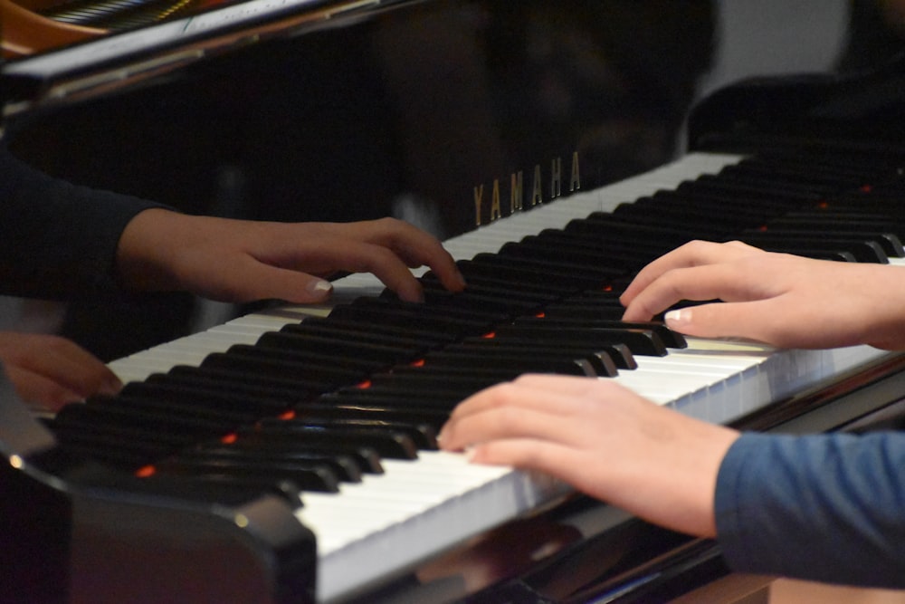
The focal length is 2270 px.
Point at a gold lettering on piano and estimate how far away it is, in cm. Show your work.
Location: (520, 190)
Endpoints: (474, 211), (579, 168)
Size in pixels = √((579 - 474)² + (211 - 168)²) = 113 px
True size ≈ 6.8 cm
Distance = focal length × true size / size in pixels = 2270 × 6.8 / 113 = 136.6 cm
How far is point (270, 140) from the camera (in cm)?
122.0
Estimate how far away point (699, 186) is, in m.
1.482
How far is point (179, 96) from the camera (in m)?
1.176
